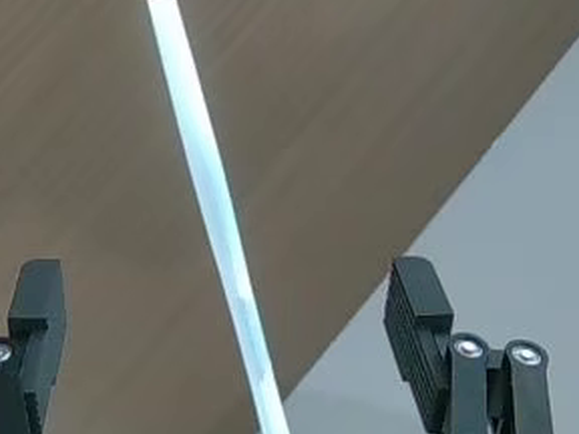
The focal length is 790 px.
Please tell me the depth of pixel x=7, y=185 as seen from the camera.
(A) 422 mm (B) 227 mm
(A)
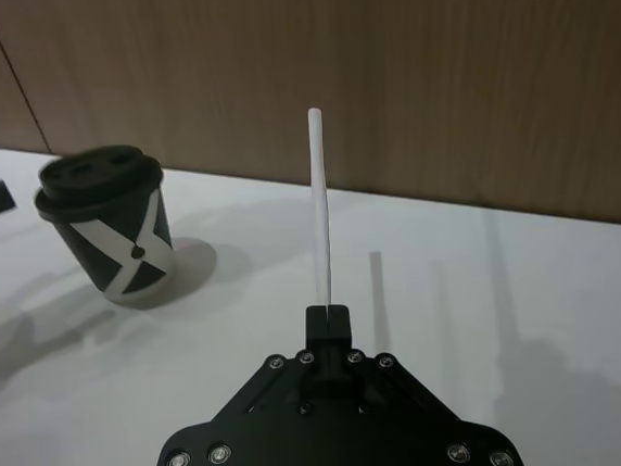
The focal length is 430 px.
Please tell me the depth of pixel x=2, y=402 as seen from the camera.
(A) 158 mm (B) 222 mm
(B)
